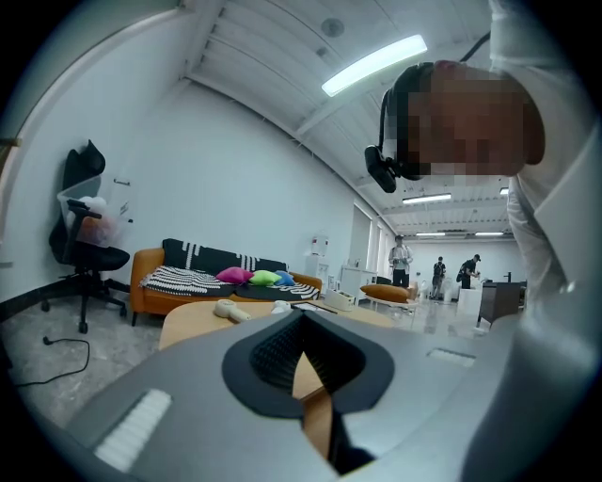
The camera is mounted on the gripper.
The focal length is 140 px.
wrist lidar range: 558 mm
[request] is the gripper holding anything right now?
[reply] no, nothing visible
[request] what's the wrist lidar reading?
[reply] The wrist lidar reads 558 mm.
[request] In this picture, how far from the camera is pixel (282, 287)?
[reply] 1.46 m
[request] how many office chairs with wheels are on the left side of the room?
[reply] just one
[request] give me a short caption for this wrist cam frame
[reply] Gripper view of a bright lounge and workspace
